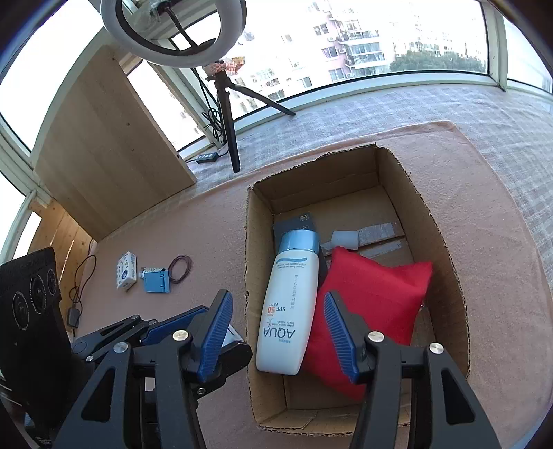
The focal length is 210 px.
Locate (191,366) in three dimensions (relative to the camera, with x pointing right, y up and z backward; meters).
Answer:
(-0.031, -0.046, -0.063)

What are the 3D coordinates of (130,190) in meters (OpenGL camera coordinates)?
(-0.377, 0.127, -0.443)

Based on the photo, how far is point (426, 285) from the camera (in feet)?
0.430

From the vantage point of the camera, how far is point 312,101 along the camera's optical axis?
413 millimetres

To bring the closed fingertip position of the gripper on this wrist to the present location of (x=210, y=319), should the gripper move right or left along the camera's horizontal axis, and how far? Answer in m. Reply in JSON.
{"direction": "left", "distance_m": 0.031}

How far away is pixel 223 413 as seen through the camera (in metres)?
0.187

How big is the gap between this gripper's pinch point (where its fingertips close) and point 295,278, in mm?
60

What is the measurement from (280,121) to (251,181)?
19.2 centimetres

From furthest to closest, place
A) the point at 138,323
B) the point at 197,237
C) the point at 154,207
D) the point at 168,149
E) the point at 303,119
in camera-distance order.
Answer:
the point at 154,207 → the point at 303,119 → the point at 168,149 → the point at 197,237 → the point at 138,323

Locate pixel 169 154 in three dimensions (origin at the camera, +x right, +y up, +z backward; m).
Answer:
(-0.227, 0.179, -0.383)

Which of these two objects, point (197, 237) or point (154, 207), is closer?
point (197, 237)

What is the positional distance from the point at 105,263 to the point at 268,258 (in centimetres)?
57.0

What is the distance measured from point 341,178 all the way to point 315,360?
202 mm

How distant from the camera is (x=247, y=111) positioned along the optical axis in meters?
0.460

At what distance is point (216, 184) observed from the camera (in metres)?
0.401

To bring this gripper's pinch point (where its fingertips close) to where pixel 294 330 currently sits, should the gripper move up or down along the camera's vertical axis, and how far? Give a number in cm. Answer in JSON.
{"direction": "down", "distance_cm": 3.6}

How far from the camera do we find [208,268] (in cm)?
30.4

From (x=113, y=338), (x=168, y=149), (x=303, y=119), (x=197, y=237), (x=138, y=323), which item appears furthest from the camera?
(x=303, y=119)

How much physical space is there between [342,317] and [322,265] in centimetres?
13.0

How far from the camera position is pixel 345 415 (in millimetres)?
131

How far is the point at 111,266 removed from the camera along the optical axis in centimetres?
45.8

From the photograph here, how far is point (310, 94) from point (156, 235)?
0.482m

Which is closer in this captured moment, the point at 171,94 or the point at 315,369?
the point at 315,369

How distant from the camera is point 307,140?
0.362 metres

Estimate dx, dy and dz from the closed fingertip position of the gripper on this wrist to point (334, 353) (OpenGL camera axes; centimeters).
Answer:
(4.1, -4.9, -1.1)

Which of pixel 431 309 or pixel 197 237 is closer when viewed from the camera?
pixel 431 309

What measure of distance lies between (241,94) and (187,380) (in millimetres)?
533
